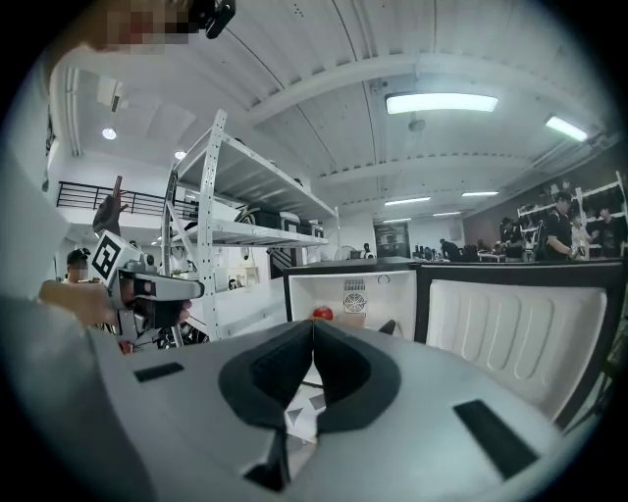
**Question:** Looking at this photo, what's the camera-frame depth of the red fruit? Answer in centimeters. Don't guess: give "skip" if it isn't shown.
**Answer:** The depth is 57.7cm.

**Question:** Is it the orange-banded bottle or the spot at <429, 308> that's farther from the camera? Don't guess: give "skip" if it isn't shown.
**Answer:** skip

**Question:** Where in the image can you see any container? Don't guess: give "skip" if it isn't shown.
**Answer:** <352, 319>

